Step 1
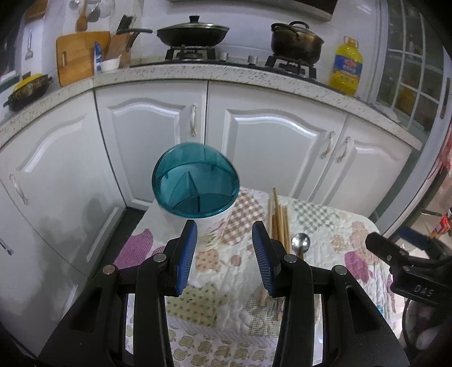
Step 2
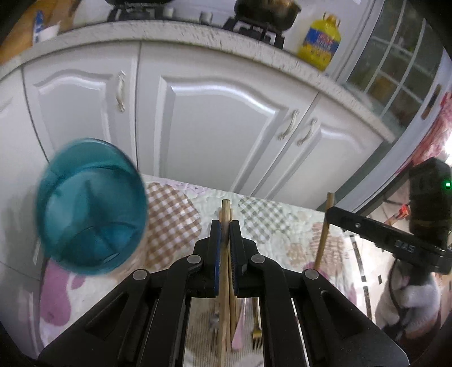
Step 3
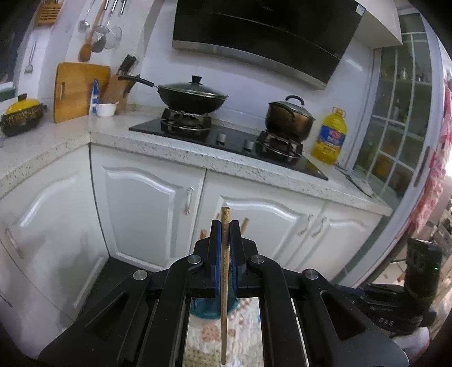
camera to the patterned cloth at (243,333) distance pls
0.283 m

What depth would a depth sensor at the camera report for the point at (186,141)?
0.541 m

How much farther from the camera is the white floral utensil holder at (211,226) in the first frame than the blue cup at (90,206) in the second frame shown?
0.067 m

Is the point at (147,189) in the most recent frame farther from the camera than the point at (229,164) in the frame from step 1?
yes

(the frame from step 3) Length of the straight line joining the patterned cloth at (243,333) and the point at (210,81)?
1.115 m

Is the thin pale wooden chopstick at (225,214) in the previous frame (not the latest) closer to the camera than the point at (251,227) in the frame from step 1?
yes

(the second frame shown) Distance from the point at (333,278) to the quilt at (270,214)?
0.196 m

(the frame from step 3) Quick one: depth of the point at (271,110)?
0.673 m

